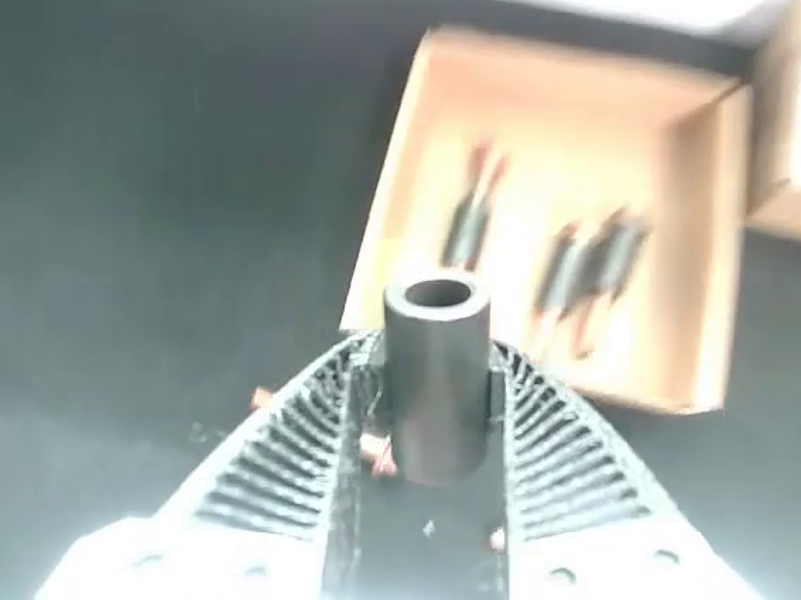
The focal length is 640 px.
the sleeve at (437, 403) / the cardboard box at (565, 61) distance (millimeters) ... 233
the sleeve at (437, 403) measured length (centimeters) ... 4.2
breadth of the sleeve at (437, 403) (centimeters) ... 2.0
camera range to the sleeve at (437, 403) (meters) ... 0.117
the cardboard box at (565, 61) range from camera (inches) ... 12.2
